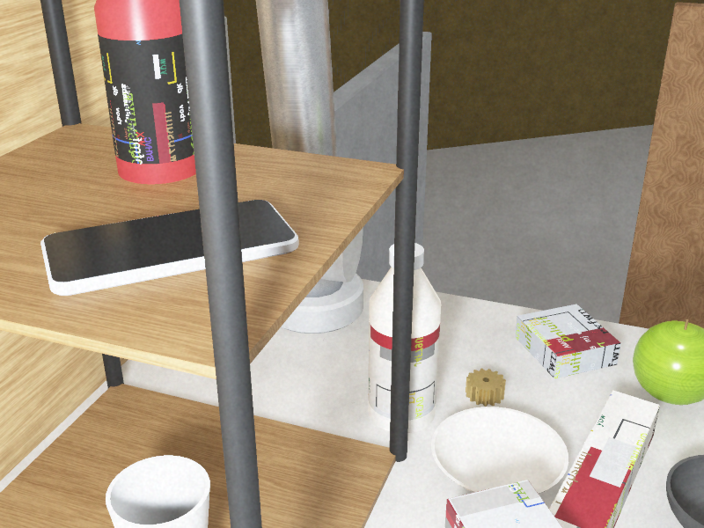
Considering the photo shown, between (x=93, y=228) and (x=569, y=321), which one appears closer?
(x=93, y=228)

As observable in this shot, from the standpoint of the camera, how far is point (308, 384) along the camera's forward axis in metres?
0.837

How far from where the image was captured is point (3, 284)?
1.492ft

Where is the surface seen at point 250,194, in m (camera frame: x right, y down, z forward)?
(-0.069, -0.047, 0.564)

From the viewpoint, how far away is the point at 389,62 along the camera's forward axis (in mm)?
1980

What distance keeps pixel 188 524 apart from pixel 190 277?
0.194m

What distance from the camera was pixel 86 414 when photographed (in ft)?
2.570

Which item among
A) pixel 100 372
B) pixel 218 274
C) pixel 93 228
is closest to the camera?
pixel 218 274

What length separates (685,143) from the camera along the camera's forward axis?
6.182ft

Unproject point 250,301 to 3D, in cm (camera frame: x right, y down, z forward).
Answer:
(-5.4, 2.0, 43.8)

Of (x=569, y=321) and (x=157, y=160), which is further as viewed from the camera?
(x=569, y=321)

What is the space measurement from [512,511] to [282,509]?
0.634ft

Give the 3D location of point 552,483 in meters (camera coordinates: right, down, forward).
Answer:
(0.165, 0.181, 0.679)

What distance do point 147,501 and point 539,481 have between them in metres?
0.324

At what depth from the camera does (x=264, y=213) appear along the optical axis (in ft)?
1.696

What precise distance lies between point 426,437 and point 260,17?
0.415 m

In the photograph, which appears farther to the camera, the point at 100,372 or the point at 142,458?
the point at 100,372

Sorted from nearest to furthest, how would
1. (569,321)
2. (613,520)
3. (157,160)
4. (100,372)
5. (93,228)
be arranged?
(93,228) < (157,160) < (613,520) < (100,372) < (569,321)

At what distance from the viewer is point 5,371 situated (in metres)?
0.699

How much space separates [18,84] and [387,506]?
0.455 m

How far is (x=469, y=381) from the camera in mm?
810

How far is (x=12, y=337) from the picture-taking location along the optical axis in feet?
2.297

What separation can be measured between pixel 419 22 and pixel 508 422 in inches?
15.12
